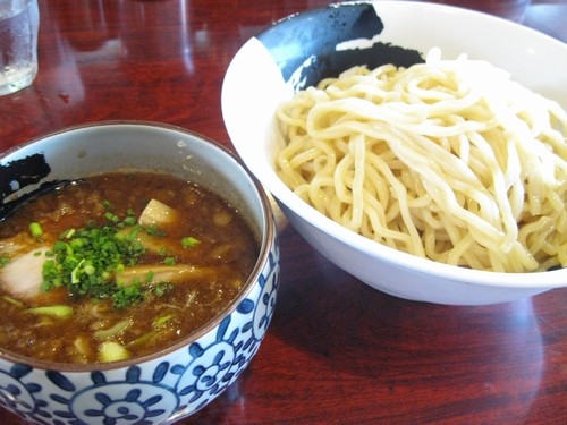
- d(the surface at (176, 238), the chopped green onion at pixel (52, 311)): 7.4cm
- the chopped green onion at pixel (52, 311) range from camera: 38.9cm
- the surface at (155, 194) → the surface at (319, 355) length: 12.3cm
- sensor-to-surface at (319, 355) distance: 43.4cm
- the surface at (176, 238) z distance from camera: 43.0cm
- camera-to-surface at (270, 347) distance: 43.8cm
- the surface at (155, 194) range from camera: 45.5cm
